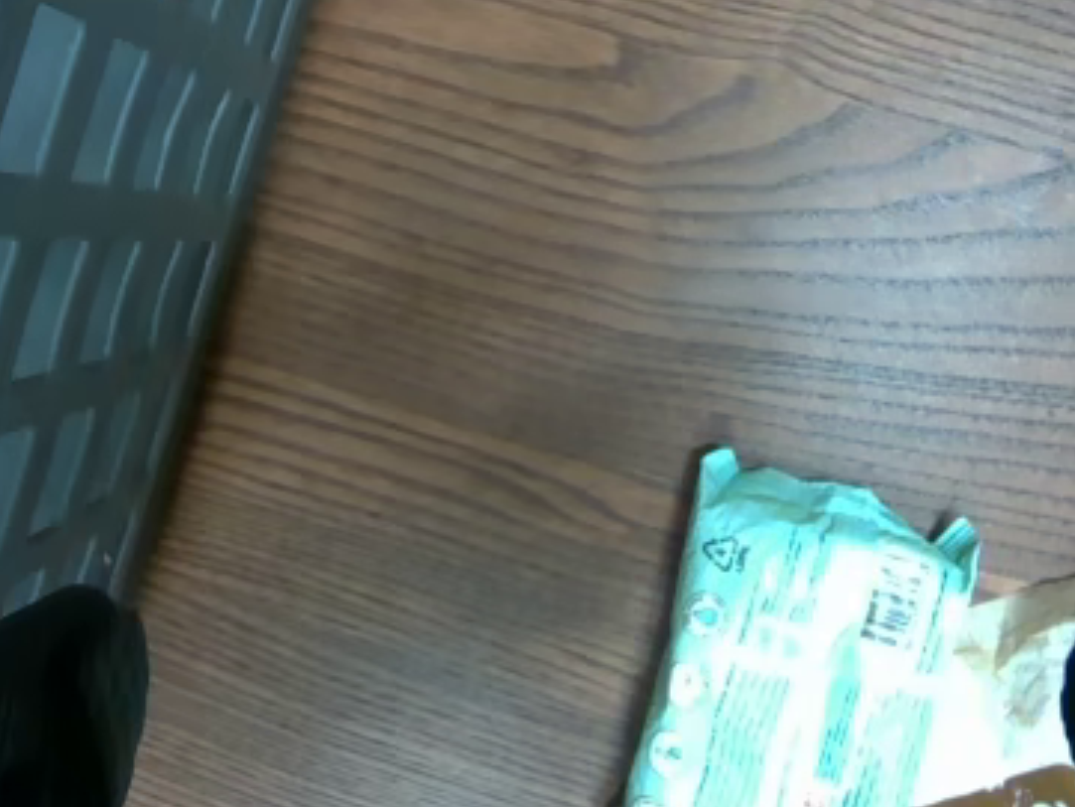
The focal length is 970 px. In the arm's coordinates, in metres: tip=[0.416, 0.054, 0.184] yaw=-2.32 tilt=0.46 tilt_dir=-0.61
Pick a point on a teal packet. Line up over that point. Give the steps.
Teal packet: at (820, 600)
Where the gripper would land: (627, 420)
Offset right in the picture: about 0.054 m
Offset up in the picture: about -0.044 m
Picture right, in the arm's axes = (cos(yaw), sin(yaw)) = (cos(-2.32), sin(-2.32)) = (-0.681, -0.732)
Picture up, in the arm's axes = (-sin(yaw), cos(yaw)) = (0.732, -0.681)
Move = offset right * picture right + offset up * picture up = 0.054 * (-0.681, -0.732) + (-0.044) * (0.732, -0.681) = (-0.069, -0.010) m
Target = tip + move = (0.416, 0.054) + (-0.069, -0.010) = (0.347, 0.044) m
Distance to move = sqrt((-0.069)^2 + (-0.010)^2) = 0.070 m
Lined up to begin with (within 0.02 m)? 0.070 >= 0.02, so no
